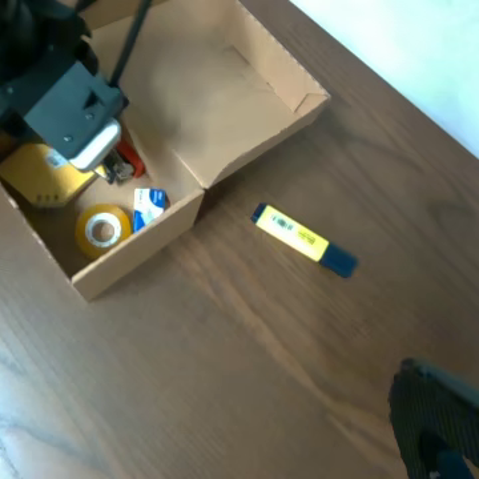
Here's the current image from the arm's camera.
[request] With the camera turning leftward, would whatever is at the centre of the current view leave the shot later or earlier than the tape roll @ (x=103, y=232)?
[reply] earlier
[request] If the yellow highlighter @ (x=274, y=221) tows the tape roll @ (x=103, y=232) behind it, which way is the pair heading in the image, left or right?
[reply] right
